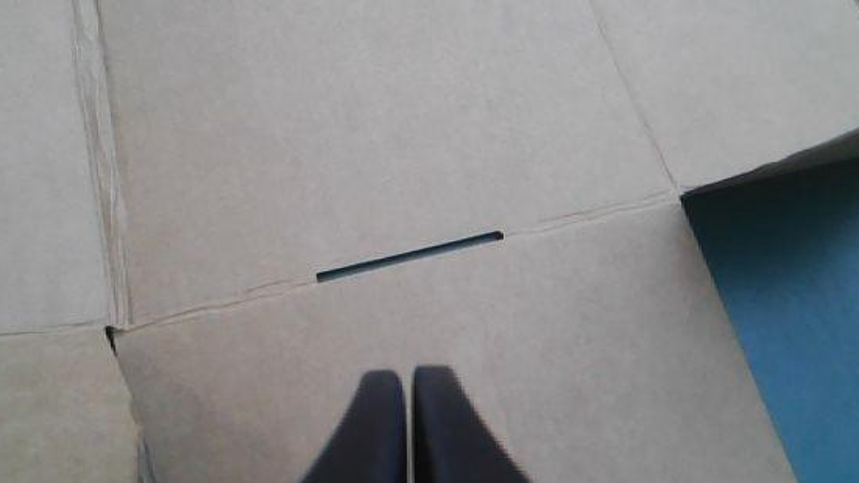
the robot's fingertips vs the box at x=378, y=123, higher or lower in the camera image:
lower
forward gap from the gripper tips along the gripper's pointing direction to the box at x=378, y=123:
14.2 centimetres
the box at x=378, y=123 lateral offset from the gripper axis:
0.8 centimetres left
